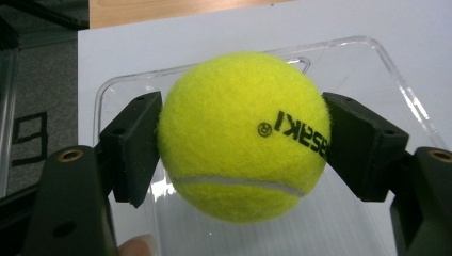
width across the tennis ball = 6.8 centimetres
